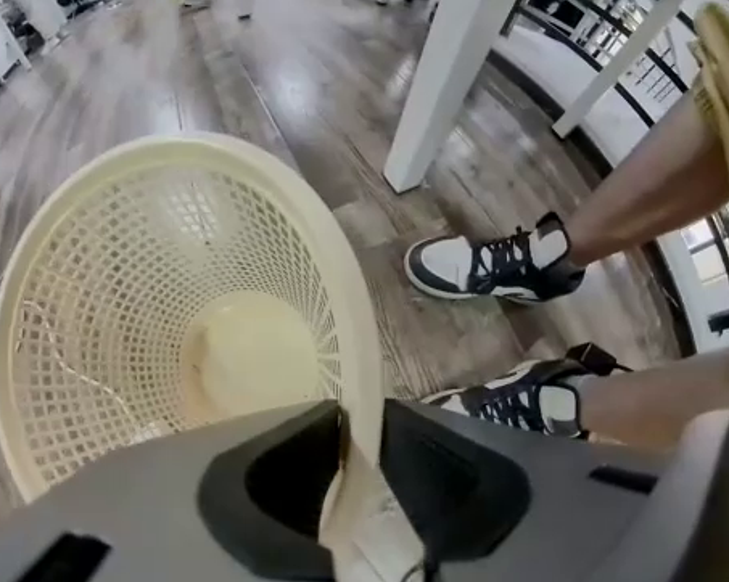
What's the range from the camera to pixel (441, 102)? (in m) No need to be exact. Around 0.24 meters.
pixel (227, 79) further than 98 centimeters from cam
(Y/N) N
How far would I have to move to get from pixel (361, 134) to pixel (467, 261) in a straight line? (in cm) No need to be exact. Around 35 centimeters.
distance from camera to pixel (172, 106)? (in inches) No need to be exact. 17 inches or so.
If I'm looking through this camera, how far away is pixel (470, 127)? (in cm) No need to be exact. About 53 centimeters.
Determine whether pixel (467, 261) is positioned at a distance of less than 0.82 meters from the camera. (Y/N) Y
